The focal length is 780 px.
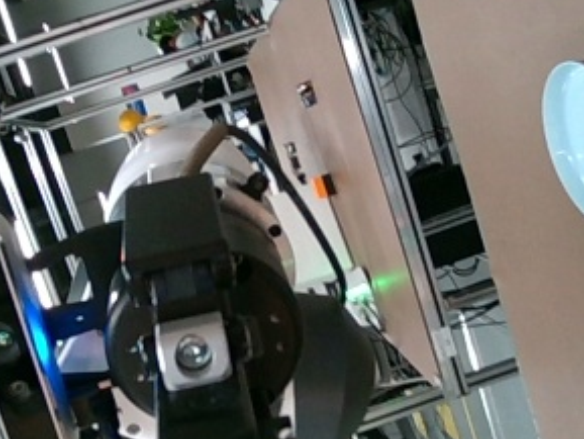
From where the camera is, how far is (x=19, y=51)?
6.208 ft

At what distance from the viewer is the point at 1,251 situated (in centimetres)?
28.5

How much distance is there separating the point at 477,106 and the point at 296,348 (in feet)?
3.184

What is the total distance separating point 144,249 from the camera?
192mm

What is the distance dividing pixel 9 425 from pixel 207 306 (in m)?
0.175

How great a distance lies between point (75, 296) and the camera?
1.036 ft

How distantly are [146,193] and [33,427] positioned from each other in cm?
14.2

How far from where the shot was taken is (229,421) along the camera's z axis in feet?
0.571

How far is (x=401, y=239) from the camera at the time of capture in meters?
2.074

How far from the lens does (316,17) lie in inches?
86.18

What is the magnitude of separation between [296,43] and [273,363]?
241.5 centimetres

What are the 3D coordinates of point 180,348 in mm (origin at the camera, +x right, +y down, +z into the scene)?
(-25, 30, 178)

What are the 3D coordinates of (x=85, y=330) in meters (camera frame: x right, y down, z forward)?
(-0.083, 0.045, 0.312)

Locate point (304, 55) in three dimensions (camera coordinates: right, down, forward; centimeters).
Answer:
(3.8, -53.3, 256.1)

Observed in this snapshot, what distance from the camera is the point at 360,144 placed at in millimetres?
2168

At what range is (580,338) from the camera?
3.566ft

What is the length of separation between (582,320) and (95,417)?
2.871ft
